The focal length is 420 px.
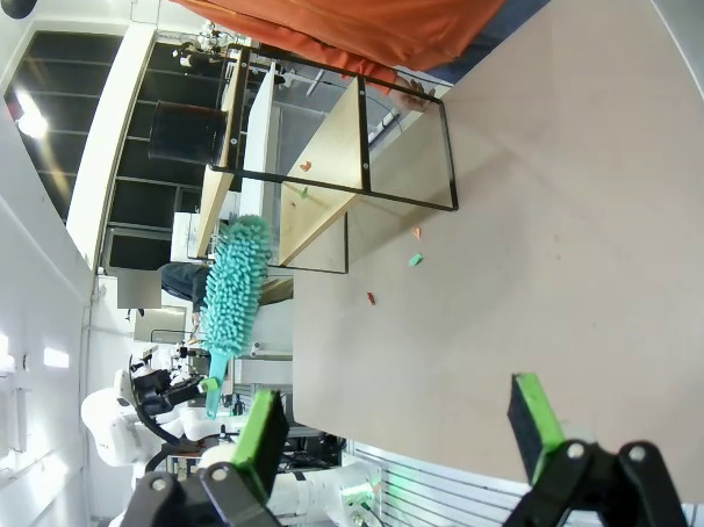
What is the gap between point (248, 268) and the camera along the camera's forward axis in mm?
769

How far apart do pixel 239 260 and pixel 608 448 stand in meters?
0.664

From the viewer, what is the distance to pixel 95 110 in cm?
472.9

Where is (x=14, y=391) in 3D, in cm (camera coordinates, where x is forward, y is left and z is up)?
(239.6, 264.4, -99.4)

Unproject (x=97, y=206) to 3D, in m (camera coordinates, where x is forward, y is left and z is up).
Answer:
(4.682, 3.290, 0.756)

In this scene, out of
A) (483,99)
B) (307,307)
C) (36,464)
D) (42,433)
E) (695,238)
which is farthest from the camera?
(42,433)

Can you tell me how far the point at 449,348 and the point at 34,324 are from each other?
3752 millimetres

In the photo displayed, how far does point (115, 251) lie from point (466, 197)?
548.7 centimetres

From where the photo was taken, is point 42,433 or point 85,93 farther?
point 85,93

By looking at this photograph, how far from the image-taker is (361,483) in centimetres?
99.4

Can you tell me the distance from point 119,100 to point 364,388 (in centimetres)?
572.3

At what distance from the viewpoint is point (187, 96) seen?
207.69 inches

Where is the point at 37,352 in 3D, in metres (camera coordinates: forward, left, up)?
(2.961, 2.836, -0.790)

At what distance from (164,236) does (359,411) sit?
513.5cm

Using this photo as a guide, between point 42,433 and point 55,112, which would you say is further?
point 55,112

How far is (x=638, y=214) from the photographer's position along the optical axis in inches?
13.52

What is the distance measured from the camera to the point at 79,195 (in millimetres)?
4578

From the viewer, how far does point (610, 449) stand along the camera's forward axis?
0.334 m

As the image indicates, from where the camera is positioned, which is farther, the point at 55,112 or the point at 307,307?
the point at 55,112

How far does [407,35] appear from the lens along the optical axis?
0.629 m

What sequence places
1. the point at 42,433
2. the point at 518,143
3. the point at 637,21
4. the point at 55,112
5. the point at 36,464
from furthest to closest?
the point at 55,112 > the point at 42,433 > the point at 36,464 > the point at 518,143 > the point at 637,21

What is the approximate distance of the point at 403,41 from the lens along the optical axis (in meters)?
0.643

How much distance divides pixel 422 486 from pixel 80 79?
20.816 feet
